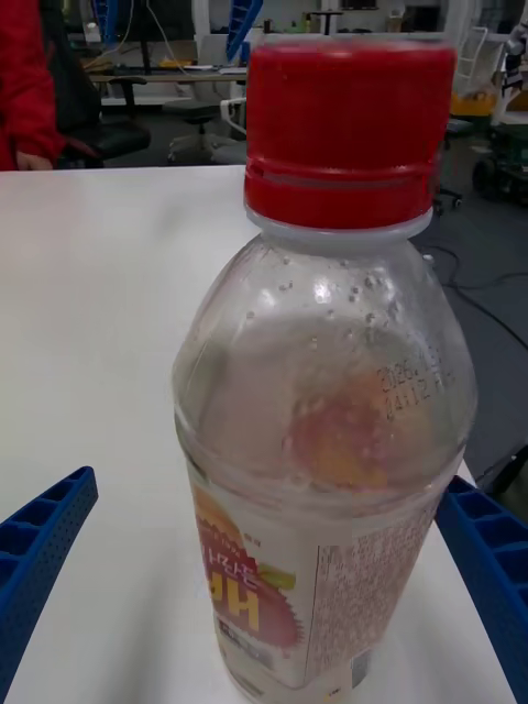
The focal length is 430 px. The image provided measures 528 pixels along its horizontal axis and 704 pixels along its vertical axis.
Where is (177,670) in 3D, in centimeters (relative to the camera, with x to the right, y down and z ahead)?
(-3.6, 13.2, 17.9)

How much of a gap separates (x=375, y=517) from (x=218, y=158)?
2596 mm

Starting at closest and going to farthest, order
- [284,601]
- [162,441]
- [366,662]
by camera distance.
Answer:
[284,601] → [366,662] → [162,441]

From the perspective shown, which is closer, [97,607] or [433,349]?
[433,349]

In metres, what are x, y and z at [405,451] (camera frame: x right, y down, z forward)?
(0.026, 0.017, 0.077)

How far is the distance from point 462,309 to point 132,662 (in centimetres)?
202.8

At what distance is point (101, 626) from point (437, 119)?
226 mm

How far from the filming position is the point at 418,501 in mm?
85

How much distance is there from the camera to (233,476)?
0.084m

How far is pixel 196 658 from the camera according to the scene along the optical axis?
0.599ft

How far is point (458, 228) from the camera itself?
2628 mm

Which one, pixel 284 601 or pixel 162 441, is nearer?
pixel 284 601

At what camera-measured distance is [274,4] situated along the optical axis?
11.228 ft

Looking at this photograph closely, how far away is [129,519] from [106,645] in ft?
0.196

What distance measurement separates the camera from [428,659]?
0.182 m

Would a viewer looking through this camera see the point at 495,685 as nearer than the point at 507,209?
Yes

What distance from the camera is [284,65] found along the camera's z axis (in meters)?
0.056

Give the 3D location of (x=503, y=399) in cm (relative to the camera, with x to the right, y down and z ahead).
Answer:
(83.4, 15.8, 148.9)

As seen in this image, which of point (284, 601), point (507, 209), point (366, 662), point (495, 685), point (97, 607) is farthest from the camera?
point (507, 209)

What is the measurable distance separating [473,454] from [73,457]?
4.337 feet

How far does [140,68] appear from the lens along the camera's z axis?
3.138 meters

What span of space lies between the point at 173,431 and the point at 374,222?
9.49 inches

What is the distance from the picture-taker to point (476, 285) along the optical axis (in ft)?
6.873
